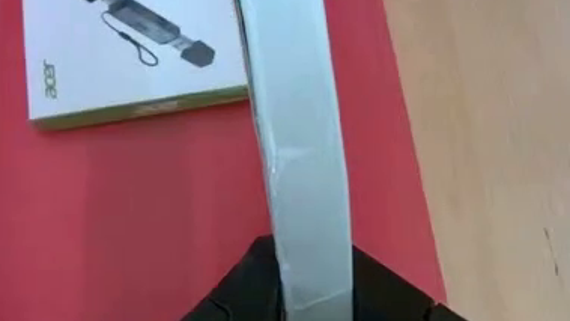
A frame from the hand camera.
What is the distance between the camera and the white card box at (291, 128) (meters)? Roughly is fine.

roughly 0.08 m

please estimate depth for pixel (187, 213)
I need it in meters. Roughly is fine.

roughly 0.22 m

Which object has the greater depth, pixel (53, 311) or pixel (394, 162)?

pixel (394, 162)

